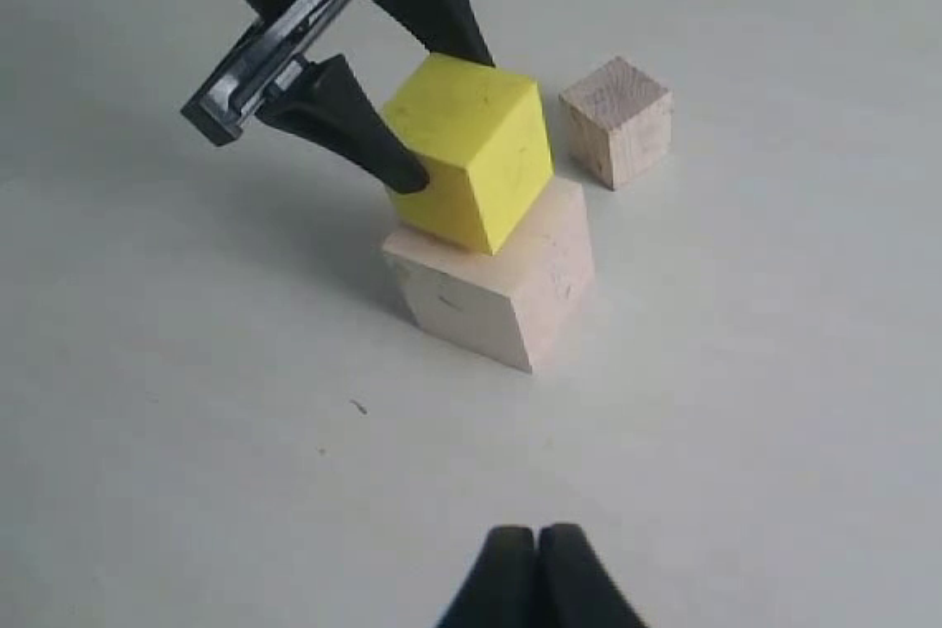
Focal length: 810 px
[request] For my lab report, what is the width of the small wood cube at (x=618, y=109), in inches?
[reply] 2.9 inches
